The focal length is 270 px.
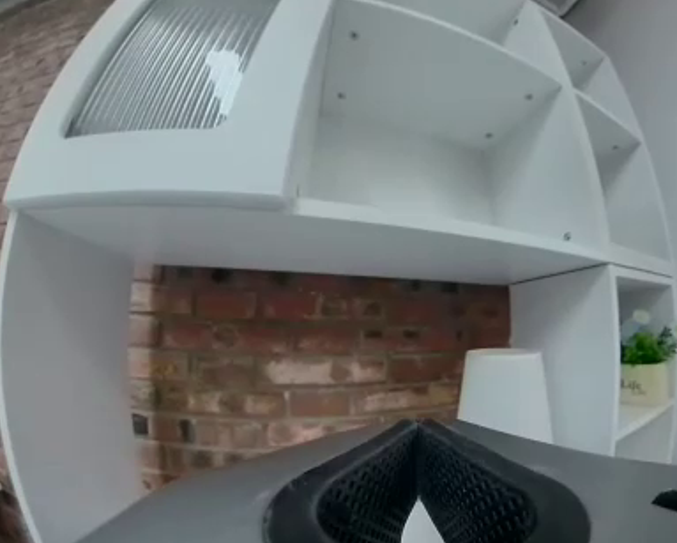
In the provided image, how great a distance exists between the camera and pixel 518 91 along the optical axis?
34.6 centimetres

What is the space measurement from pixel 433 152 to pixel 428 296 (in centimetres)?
30.1

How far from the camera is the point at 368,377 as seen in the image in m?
0.478

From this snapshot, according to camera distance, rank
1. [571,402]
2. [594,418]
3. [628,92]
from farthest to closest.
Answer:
1. [628,92]
2. [571,402]
3. [594,418]

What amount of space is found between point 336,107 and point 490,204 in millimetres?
369

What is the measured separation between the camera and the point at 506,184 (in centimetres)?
46.0

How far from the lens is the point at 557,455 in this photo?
0.049 metres

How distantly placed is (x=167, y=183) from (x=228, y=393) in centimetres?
39.3

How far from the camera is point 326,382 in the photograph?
471 millimetres

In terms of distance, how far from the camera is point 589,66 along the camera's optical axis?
16.74 inches

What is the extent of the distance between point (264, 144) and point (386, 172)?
33.8 cm

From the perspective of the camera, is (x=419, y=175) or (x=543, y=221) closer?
(x=543, y=221)

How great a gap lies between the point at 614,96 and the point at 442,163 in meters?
0.524

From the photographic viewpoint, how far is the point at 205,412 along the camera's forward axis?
0.446 m

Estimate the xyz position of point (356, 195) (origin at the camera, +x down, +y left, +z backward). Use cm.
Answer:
(-13.6, -2.9, -47.5)

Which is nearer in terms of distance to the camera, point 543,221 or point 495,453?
point 495,453

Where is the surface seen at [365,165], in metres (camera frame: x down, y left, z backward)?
(-0.199, -0.044, -0.487)

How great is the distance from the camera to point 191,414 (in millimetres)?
443

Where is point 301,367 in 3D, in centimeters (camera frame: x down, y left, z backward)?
(17.0, 7.1, -47.4)

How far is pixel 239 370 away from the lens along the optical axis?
18.31 inches

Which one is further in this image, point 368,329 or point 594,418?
point 368,329

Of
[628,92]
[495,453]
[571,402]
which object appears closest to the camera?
[495,453]

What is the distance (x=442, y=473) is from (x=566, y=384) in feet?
1.290
